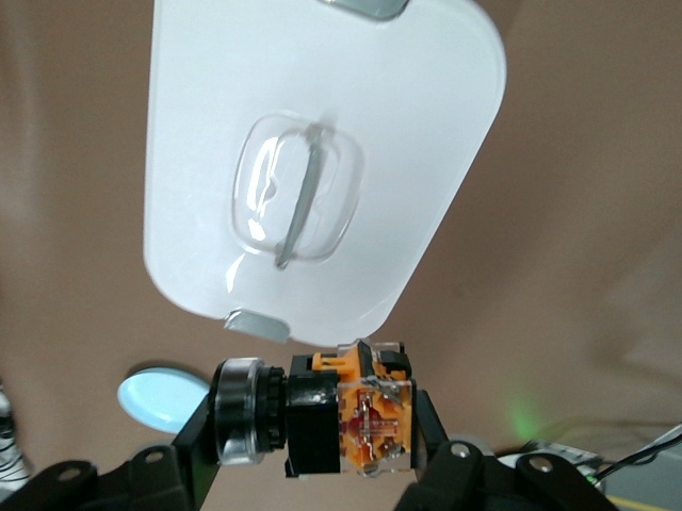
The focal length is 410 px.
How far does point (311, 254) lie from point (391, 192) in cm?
9.2

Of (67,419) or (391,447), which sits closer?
(391,447)

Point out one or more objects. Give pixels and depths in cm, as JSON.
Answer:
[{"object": "tiny orange switch", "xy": [353, 409], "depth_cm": 13.2}, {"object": "box", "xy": [320, 160], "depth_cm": 31.3}]

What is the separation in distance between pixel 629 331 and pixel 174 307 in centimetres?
68.3

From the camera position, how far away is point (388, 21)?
25.4 centimetres

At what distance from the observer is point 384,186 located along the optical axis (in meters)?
0.327

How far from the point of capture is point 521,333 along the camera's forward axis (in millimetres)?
619

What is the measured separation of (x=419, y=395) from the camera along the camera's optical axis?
5.73 inches

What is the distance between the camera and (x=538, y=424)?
29.80 inches

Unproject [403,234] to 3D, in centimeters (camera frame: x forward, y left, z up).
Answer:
(35.3, -5.1, 1.9)

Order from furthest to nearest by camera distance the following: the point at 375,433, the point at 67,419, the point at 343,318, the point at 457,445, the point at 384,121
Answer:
the point at 67,419 > the point at 343,318 > the point at 384,121 > the point at 375,433 > the point at 457,445

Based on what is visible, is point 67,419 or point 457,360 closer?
point 457,360

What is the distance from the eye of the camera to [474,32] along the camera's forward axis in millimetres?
257

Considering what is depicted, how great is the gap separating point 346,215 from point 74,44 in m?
0.337

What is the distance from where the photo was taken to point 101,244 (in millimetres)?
560

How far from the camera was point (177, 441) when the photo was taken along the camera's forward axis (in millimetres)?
120

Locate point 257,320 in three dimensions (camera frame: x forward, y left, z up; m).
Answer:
(0.415, 0.086, -0.064)

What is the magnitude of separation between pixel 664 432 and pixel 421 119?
82.0 cm
